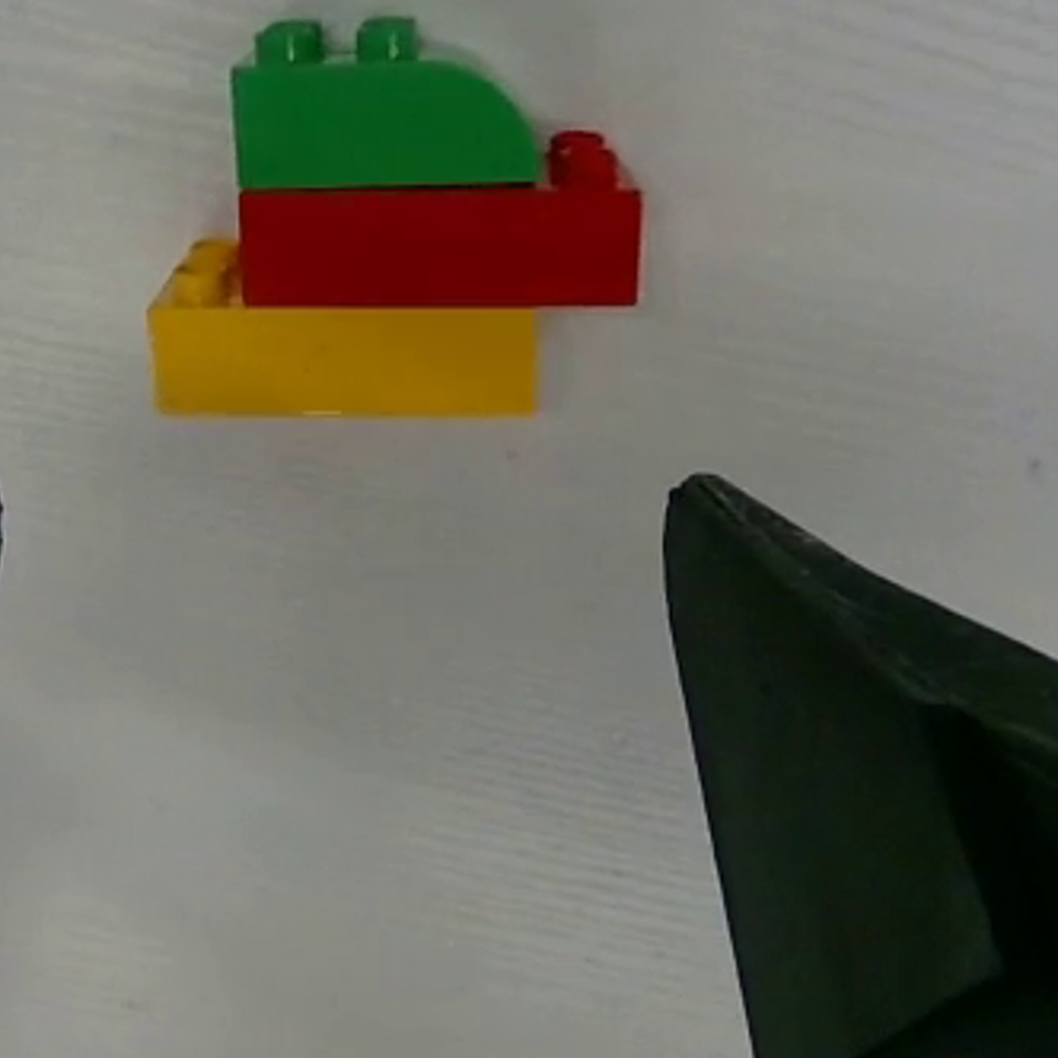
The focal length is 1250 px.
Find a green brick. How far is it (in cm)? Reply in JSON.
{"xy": [374, 113], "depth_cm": 19.2}
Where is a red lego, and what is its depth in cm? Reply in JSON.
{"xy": [559, 240], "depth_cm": 19.8}
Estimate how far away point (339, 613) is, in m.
0.258
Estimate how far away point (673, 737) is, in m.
0.265
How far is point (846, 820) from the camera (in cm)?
9.1
